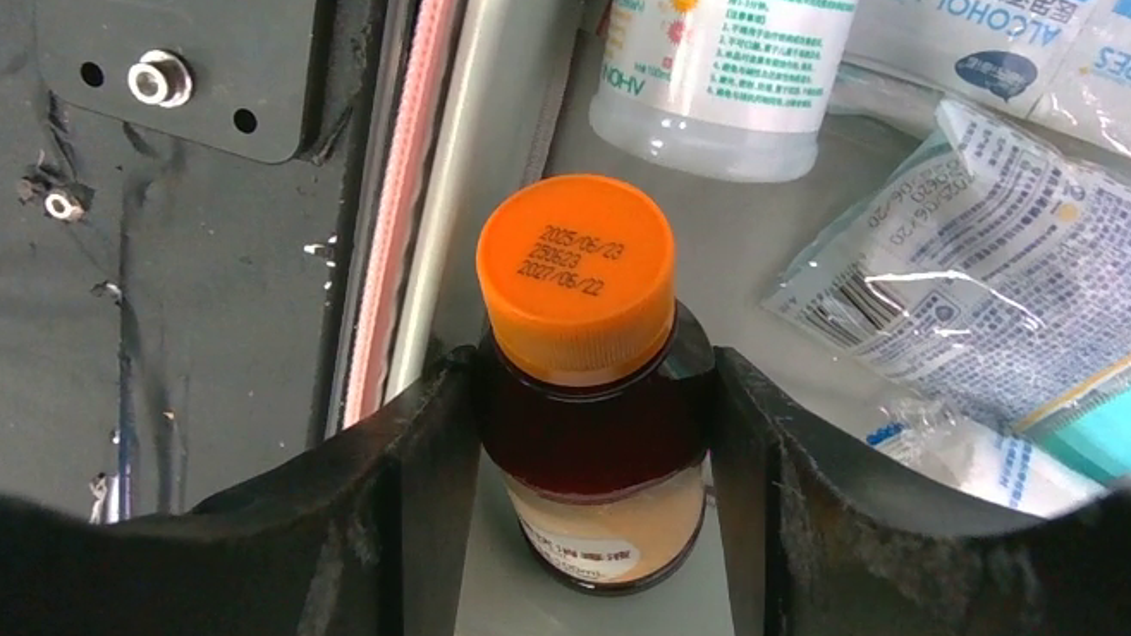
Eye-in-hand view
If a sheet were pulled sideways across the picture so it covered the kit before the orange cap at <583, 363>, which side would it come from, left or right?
Right

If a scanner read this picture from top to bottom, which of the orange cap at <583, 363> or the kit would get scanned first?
The kit

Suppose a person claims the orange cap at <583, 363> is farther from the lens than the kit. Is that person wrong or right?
Wrong

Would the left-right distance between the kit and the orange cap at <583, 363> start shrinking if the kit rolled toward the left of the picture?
Yes

